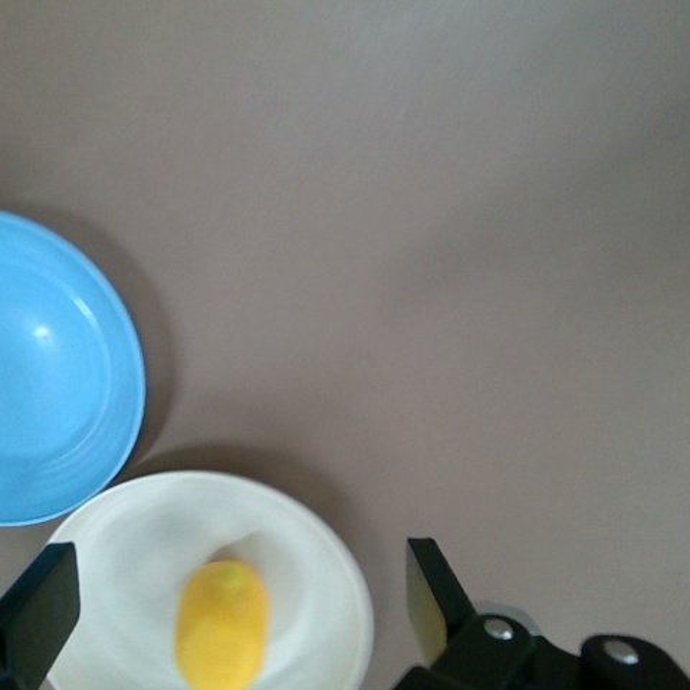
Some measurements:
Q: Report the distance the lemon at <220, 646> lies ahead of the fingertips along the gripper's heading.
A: 14.3 cm ahead.
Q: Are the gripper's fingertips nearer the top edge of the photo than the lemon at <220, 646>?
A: Yes.
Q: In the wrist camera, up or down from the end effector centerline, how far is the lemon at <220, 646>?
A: 13.1 cm down in the tool frame.
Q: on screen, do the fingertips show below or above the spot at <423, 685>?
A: The fingertips appear above the spot at <423, 685> in the 2D image.
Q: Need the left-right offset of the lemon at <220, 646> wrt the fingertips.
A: 2.2 cm left to line up with the lemon at <220, 646>.
